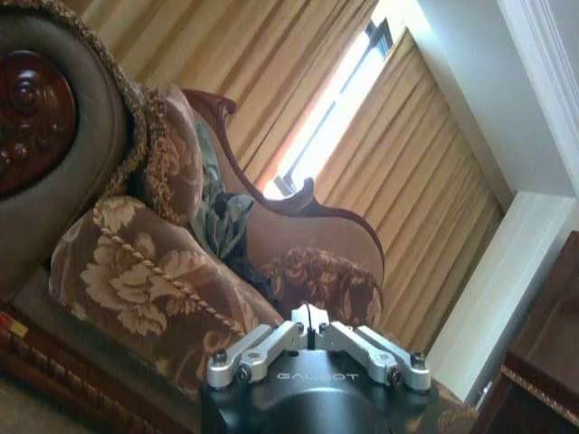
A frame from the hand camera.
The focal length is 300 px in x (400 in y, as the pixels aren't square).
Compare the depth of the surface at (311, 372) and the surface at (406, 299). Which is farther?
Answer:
the surface at (406, 299)
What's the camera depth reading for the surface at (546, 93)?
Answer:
219.8 cm
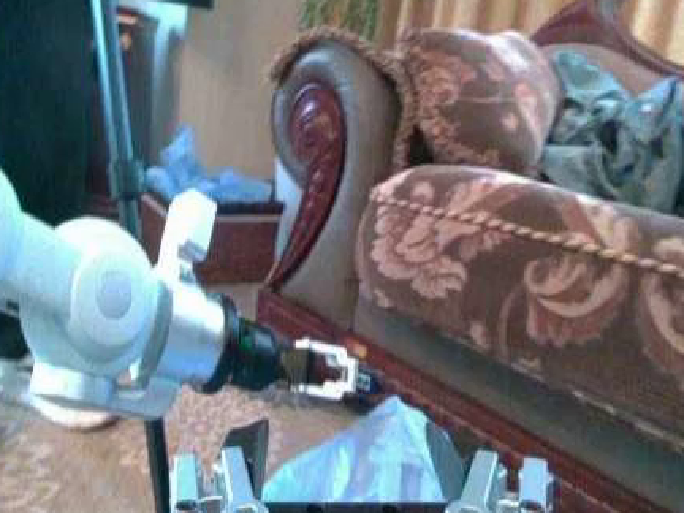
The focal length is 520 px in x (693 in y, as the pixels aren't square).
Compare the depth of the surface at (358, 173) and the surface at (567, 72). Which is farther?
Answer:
the surface at (567, 72)
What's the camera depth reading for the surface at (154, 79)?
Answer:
243.3 cm
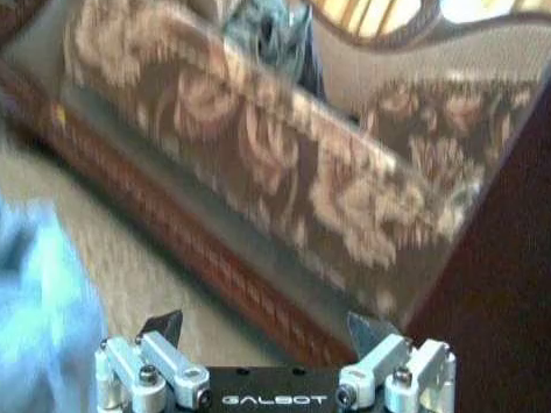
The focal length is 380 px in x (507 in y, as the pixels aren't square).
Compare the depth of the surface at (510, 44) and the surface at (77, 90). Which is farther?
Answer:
the surface at (510, 44)
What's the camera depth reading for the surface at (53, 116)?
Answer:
95.2 cm
